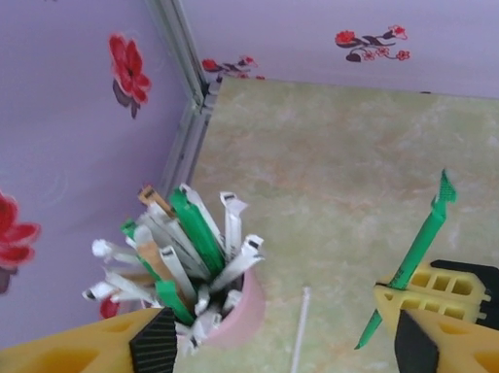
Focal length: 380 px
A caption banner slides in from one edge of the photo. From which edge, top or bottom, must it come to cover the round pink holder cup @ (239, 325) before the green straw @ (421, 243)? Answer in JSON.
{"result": "bottom"}
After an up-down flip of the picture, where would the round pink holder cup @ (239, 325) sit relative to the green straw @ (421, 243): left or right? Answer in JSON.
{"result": "left"}
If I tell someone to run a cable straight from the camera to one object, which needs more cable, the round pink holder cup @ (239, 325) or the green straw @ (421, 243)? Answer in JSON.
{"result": "the round pink holder cup"}
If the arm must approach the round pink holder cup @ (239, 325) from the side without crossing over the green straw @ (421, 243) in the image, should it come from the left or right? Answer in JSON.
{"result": "left"}
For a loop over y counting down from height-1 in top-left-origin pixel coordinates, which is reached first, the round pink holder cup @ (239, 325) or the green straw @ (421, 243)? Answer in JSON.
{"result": "the round pink holder cup"}
